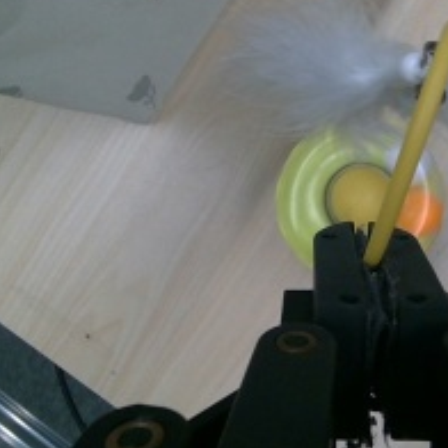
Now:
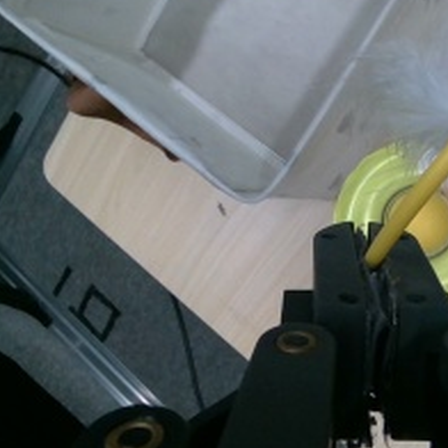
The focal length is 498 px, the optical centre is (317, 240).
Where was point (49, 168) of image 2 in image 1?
out of view
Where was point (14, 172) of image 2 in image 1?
out of view
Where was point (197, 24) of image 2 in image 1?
out of view
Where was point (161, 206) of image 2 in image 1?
out of view
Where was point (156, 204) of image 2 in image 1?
out of view
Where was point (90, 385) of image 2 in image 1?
out of view
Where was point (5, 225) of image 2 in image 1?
out of view
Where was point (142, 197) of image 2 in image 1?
out of view
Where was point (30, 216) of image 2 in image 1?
out of view
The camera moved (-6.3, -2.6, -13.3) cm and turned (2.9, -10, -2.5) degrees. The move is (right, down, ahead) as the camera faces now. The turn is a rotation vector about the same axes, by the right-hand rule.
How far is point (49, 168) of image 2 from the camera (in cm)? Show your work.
Match in image 1: out of view, so can't triangulate
Depth ≈ 58.2 cm
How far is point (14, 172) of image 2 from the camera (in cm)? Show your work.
Match in image 1: out of view, so can't triangulate
Depth ≈ 139.3 cm
